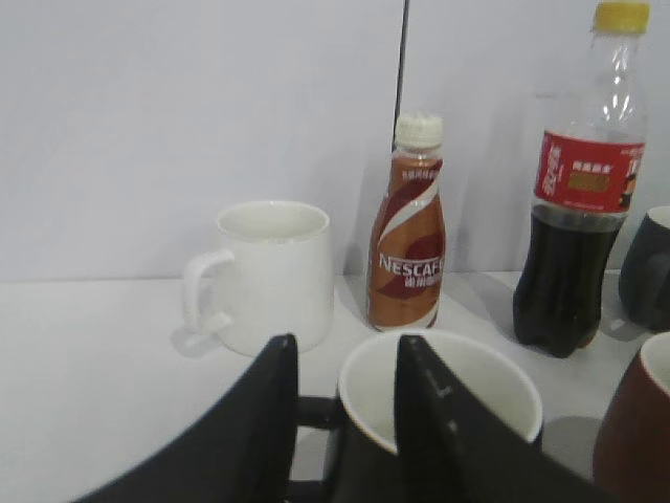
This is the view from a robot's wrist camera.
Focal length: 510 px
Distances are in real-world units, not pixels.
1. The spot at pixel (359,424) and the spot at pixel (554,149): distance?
~24 centimetres
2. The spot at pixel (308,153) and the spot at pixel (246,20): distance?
~11 centimetres
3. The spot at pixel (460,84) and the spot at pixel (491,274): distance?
~18 centimetres
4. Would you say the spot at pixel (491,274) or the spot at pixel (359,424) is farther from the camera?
the spot at pixel (491,274)
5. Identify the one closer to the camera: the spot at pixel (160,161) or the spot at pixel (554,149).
the spot at pixel (554,149)
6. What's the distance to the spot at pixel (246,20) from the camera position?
~39 centimetres
